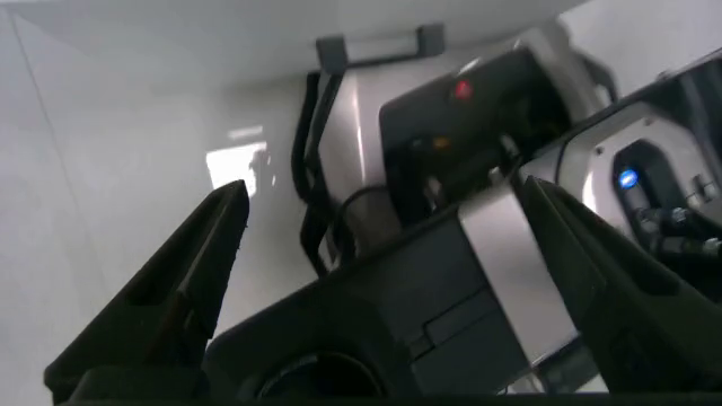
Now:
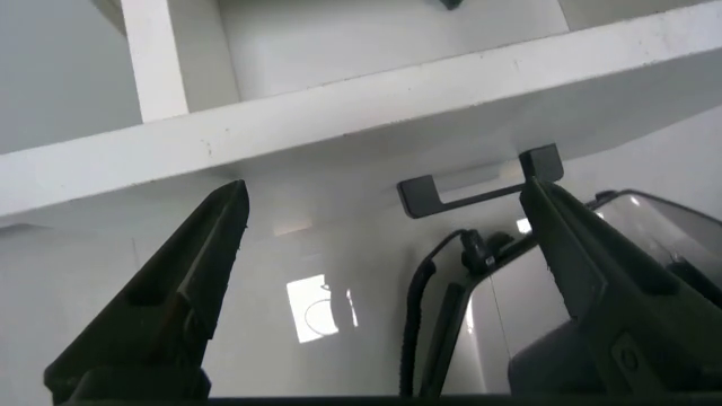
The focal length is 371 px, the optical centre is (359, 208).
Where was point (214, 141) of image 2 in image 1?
out of view
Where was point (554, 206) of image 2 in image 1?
on the gripper
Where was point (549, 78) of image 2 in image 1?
out of view
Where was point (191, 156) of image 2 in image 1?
out of view
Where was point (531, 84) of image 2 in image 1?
out of view
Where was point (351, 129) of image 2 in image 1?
out of view
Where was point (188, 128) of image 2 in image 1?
out of view
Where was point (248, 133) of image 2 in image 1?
out of view
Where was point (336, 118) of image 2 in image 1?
out of view
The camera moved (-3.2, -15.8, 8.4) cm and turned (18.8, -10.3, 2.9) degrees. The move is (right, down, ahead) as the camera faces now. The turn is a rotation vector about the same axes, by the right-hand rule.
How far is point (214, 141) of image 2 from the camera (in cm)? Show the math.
Match in image 1: out of view, so can't triangulate
Depth by eye: about 11.2 cm
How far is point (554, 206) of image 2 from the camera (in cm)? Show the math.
Match in image 1: it moves with the camera, so can't triangulate
Depth by eye: about 10.8 cm
